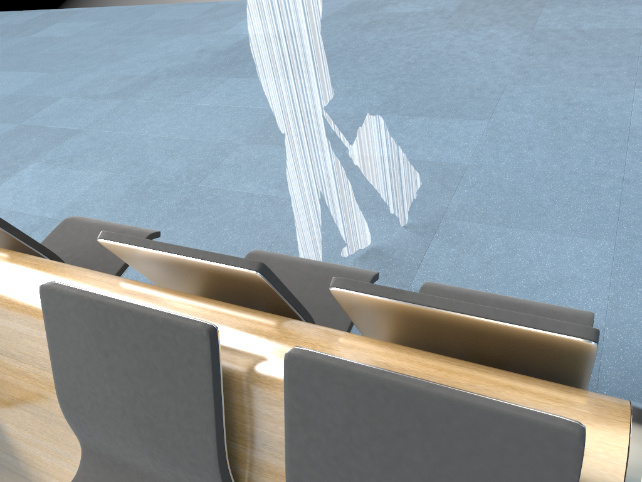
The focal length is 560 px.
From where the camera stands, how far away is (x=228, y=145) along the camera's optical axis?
3.63m

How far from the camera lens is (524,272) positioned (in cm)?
228

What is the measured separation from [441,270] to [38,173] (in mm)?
2881

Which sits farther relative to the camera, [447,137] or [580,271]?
[447,137]

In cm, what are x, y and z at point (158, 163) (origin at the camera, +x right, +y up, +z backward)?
(-105, 50, -360)

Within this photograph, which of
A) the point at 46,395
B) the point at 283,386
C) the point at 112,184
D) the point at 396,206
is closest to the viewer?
the point at 283,386

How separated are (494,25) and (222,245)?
309cm

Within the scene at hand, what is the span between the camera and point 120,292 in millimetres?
1363

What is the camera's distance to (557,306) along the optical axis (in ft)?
5.27

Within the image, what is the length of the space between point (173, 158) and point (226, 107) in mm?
720

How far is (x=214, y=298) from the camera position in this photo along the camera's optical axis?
1.51 meters

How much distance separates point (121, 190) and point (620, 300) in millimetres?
2741

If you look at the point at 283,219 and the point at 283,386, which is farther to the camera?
the point at 283,219

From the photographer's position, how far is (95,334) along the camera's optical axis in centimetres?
122

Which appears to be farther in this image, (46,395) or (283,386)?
(46,395)

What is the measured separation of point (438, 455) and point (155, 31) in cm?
612

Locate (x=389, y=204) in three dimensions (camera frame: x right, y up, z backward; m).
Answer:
(0.31, 0.16, -2.53)

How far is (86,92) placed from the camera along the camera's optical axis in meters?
4.90

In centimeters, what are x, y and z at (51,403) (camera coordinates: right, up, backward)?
(-74, -45, -152)

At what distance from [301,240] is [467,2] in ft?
12.3

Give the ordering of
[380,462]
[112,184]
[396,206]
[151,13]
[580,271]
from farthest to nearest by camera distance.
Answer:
1. [151,13]
2. [112,184]
3. [396,206]
4. [580,271]
5. [380,462]

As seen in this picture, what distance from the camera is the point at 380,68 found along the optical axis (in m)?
4.21

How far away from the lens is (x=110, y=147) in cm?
393
